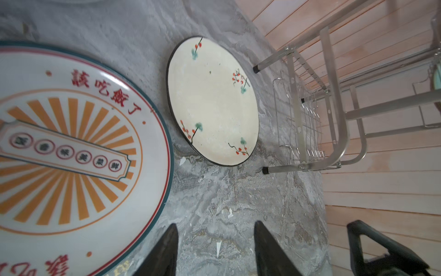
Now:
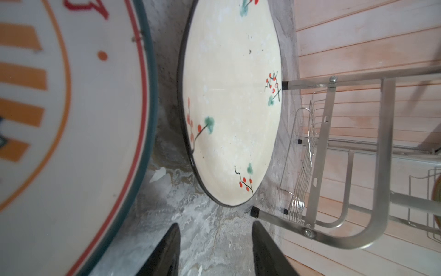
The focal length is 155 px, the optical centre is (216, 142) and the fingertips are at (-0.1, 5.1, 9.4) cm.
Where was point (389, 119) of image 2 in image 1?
[330, 62]
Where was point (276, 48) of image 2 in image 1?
[229, 56]
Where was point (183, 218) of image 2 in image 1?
[205, 180]
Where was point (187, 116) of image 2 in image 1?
[183, 129]
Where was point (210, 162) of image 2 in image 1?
[208, 146]
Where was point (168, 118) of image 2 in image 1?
[176, 132]
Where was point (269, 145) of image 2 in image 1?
[254, 119]
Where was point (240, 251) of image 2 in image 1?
[263, 200]
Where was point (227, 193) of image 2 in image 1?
[226, 159]
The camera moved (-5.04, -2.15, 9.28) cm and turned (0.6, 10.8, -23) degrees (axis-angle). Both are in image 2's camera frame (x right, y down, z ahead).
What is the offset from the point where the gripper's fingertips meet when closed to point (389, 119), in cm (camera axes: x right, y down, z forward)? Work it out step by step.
In image 1: (330, 62)
Lens distortion: small
Without the rotation = (330, 62) rotated by (-0.6, -10.8, 23) degrees = (308, 113)
Disparity in x = 308 − 389 = -81 px
Pixels from centre = 308 − 216 = 92 px
Depth = (focal length × move right − pixels from centre × move ahead) ÷ disparity = (155 × (-5.04) − 92 × 9.28) ÷ (-81) = (-781.2 − 853.76) ÷ (-81) = -1634.96 ÷ (-81) = 20.2 cm
Right of the camera ≈ 22.7 cm
Down from the camera ≈ -2.8 cm
Offset = (right, down, depth) − fingertips = (22.7, -2.8, 20.2) − (-0.1, 5.1, 9.4) = (22.8, -7.9, 10.8) cm
Is that point where the fingertips would close? no
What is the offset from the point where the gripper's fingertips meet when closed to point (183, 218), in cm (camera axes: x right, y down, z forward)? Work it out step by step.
In image 1: (205, 180)
Lens distortion: small
Without the rotation = (205, 180) rotated by (-0.6, -10.8, 23) degrees = (160, 170)
Disparity in y = 170 − 218 = -48 px
Pixels from centre = 170 − 142 = 28 px
Depth = (focal length × move down − pixels from centre × move ahead) ÷ disparity = (155 × (-2.15) − 28 × 9.28) ÷ (-48) = (-333.25 − 259.84) ÷ (-48) = -593.09 ÷ (-48) = 12.4 cm
Right of the camera ≈ -2.6 cm
Down from the camera ≈ 5.7 cm
Offset = (right, down, depth) − fingertips = (-2.6, 5.7, 12.4) − (-0.1, 5.1, 9.4) = (-2.5, 0.6, 3.0) cm
Is that point where the fingertips would close? no
